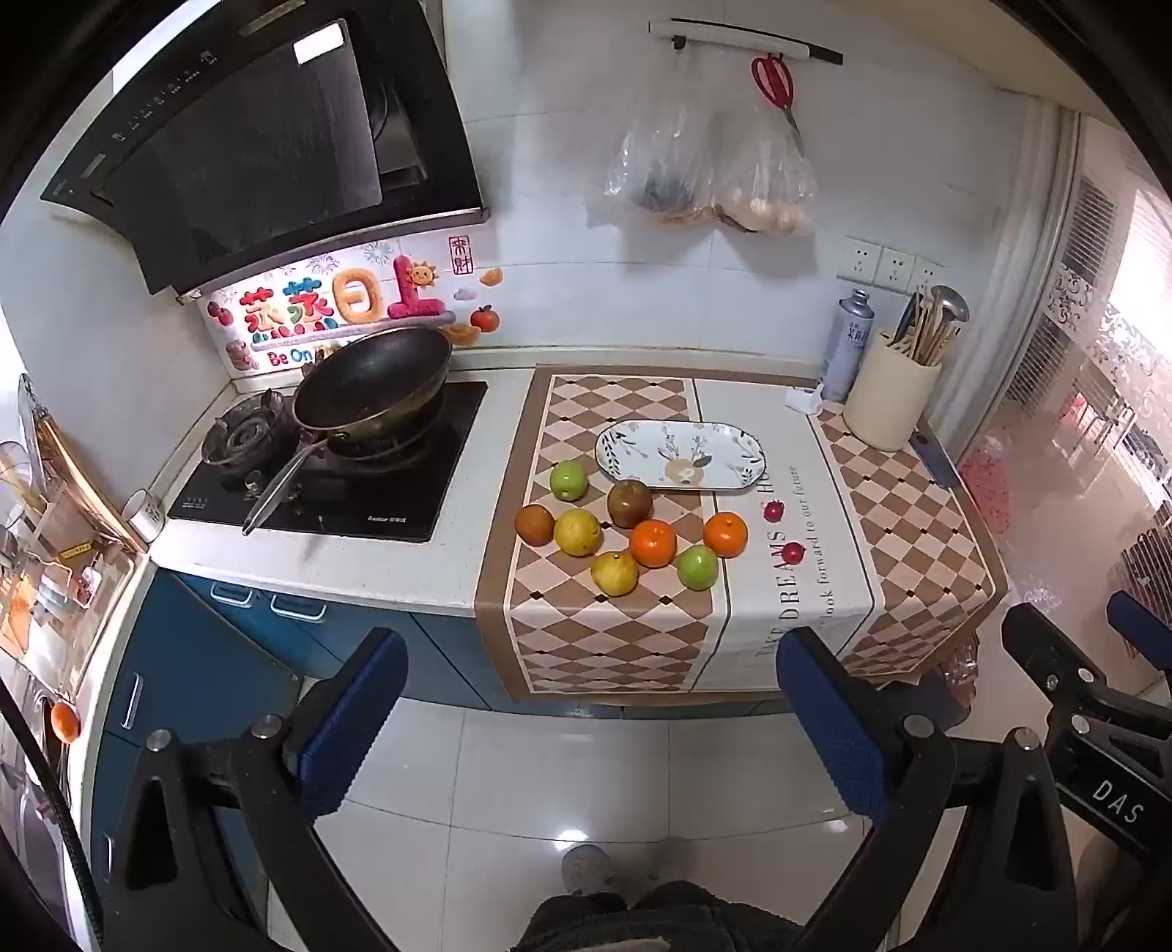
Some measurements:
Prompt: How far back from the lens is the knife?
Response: The depth of the knife is 0.717 m.

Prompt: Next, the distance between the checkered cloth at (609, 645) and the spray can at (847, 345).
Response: The spray can lies at a distance from the checkered cloth of about 0.720 m.

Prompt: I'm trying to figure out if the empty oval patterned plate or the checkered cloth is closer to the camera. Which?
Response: Of the two, the empty oval patterned plate and the checkered cloth, the one nearest the camera is the checkered cloth.

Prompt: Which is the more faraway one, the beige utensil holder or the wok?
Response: Depth comparison of the beige utensil holder and the wok: the farther is the wok.

